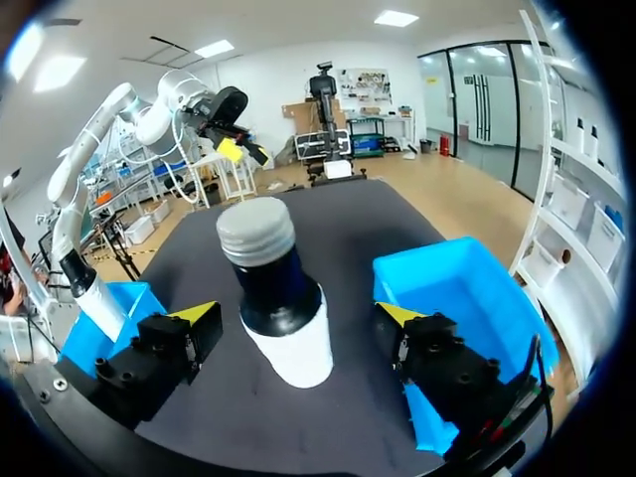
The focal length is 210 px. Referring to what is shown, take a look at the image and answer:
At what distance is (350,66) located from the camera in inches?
124.41

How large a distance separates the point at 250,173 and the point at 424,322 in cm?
301.1

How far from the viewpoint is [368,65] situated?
313.8 centimetres

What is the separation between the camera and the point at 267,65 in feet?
10.024

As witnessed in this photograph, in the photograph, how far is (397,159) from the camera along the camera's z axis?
3.316m

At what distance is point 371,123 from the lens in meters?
3.668

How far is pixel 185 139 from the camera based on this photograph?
1.453ft

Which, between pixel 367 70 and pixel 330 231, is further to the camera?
pixel 367 70

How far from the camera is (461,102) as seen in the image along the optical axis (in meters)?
2.485

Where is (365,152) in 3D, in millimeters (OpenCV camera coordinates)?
(1094, -1494, 3613)

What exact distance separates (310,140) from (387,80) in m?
2.287

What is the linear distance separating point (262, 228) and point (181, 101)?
42.7 cm

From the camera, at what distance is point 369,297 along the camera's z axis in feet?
0.925

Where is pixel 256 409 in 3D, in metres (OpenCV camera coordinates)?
(-0.054, 0.193, 0.163)

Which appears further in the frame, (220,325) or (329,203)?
(329,203)

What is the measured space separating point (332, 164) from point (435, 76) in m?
3.408

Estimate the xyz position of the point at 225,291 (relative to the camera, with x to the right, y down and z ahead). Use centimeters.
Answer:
(-13.9, 10.1, 33.1)

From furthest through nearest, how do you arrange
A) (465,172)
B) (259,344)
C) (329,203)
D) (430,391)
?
(465,172) → (329,203) → (259,344) → (430,391)

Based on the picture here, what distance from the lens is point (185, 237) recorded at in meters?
0.515

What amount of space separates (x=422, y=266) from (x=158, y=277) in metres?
0.506

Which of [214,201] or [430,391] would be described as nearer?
[430,391]

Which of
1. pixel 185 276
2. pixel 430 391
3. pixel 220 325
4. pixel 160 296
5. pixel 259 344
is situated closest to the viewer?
pixel 430 391

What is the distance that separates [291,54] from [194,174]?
4.182 meters
